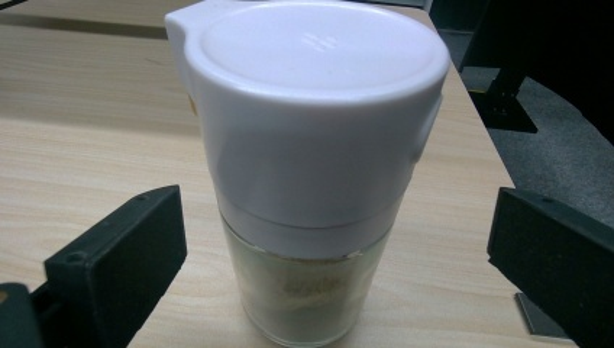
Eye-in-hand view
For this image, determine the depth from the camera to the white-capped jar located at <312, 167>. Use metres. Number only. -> 0.067
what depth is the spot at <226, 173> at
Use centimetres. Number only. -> 7.8
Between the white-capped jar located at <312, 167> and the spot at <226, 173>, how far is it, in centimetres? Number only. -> 2.4
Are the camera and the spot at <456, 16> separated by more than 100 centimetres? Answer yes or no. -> yes
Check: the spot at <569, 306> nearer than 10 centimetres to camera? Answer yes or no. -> yes
